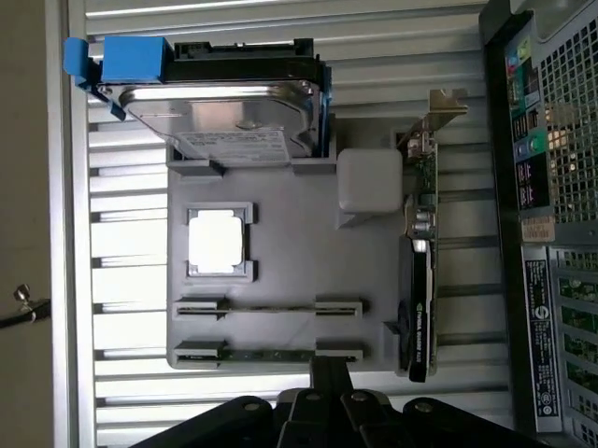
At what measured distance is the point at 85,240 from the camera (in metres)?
0.321

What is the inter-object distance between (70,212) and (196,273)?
13.8cm

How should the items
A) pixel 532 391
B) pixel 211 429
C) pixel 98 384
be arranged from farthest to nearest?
pixel 98 384 → pixel 532 391 → pixel 211 429

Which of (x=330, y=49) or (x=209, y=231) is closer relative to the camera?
(x=209, y=231)

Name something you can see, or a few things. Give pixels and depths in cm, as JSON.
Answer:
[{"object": "hard drive", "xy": [234, 121], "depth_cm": 19.4}, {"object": "ram", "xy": [271, 355], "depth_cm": 29.0}]

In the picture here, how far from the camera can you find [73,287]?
1.067ft

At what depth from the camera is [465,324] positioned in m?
0.303

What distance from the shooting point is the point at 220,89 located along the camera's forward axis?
16.2 centimetres

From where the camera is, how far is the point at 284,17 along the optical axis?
322mm

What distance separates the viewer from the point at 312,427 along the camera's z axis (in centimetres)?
8.7

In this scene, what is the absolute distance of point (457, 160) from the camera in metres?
0.310

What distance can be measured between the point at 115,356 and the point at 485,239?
331mm

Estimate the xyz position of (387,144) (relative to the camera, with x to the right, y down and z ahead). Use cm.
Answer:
(7.4, -7.0, 30.6)

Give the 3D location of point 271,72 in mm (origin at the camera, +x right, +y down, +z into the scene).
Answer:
(-12, -68, 159)

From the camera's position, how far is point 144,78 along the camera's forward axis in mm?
156

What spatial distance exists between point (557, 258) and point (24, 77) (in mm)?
1608

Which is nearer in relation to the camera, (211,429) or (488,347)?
(211,429)

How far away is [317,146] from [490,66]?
164 millimetres
